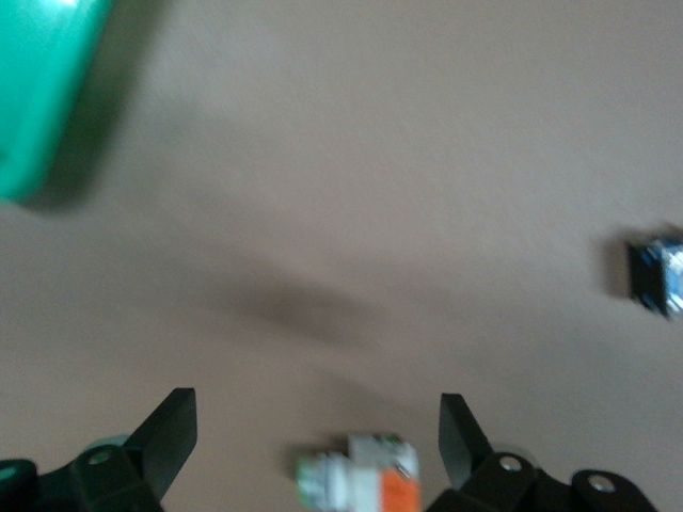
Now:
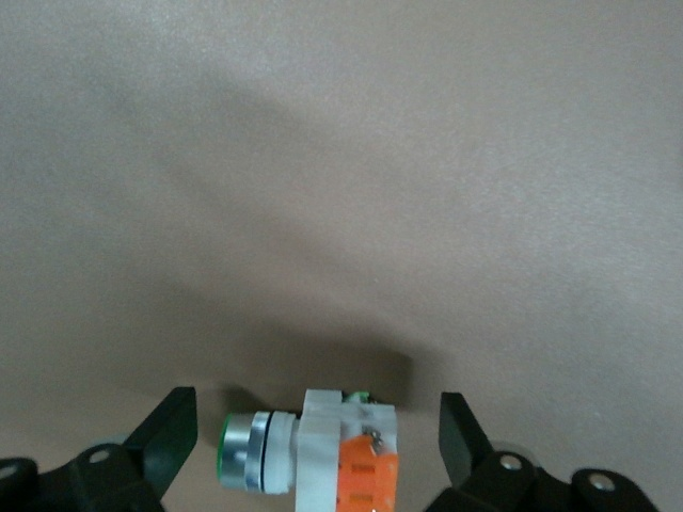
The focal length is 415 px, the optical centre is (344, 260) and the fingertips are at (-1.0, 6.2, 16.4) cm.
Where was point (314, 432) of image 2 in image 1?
[359, 466]
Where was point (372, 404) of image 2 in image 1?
[396, 443]
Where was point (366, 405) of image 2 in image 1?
[392, 444]
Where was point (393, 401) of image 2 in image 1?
[409, 437]
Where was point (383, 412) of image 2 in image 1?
[404, 448]
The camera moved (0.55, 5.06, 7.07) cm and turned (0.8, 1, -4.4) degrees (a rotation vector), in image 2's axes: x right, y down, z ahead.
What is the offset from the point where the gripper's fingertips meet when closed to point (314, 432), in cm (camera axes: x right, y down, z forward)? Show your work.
In image 1: (359, 466)
Lens distortion: small
Without the rotation = (359, 466) rotated by (-0.8, -1, 4.4) degrees = (336, 474)
Disparity in y = 474 - 432 = 42 px
Pixels from centre = 474 - 260 = 214 px
Depth = (focal length · move down - pixels from centre · move ahead) / disparity = (415 · 5.06 - 214 · 7.07) / 42 = (2099.9 - 1512.98) / 42 = 586.92 / 42 = 14.0 cm
Right of the camera = (x - centre x) · depth / focal length = (314 - 344) · 14.0 / 415 = -1.0 cm
Down from the camera = (y - centre y) · depth / focal length = (432 - 260) · 14.0 / 415 = 5.8 cm
Offset = (right, down, depth) - fingertips = (-1.0, 5.8, 14.0) - (-1.0, 6.2, 16.4) = (0.0, -0.4, -2.4) cm
Between the fingers? yes
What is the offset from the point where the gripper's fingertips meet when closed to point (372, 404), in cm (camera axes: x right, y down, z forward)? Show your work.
In image 1: (396, 443)
Lens distortion: small
Without the rotation = (396, 443) rotated by (-0.8, -1, 4.4) degrees = (375, 453)
Disparity in y = 453 - 404 = 49 px
Pixels from centre = 453 - 260 = 193 px
Depth = (focal length · move down - pixels from centre · move ahead) / disparity = (415 · 5.06 - 193 · 7.07) / 49 = (2099.9 - 1364.51) / 49 = 735.39 / 49 = 15.0 cm
Right of the camera = (x - centre x) · depth / focal length = (372 - 344) · 15.0 / 415 = 1.0 cm
Down from the camera = (y - centre y) · depth / focal length = (404 - 260) · 15.0 / 415 = 5.2 cm
Offset = (right, down, depth) - fingertips = (1.0, 5.2, 15.0) - (-1.0, 6.2, 16.4) = (2.0, -1.0, -1.4) cm
Between the fingers? maybe
